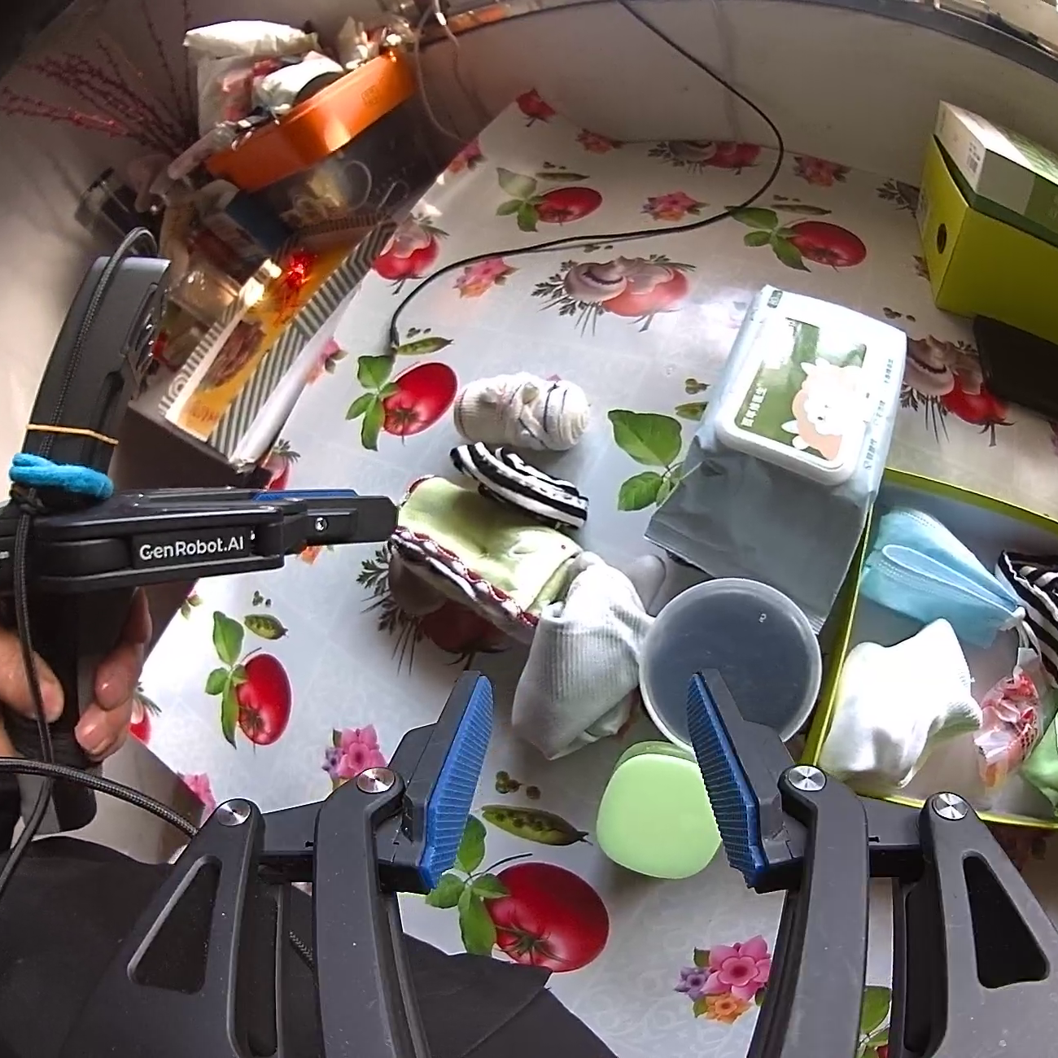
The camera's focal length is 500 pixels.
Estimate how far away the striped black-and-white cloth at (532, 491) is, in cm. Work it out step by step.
True span: about 8.0 cm
Opposite edges: (453, 449), (585, 519)
Apparent span = sqrt((585 - 453)^2 + (519 - 449)^2) = 149 px
Depth = focal length * true span / apparent span = 500 * 8.0 / 149 = 26.8 cm
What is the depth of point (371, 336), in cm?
39.3
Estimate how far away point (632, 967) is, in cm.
19.1
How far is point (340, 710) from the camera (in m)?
0.280
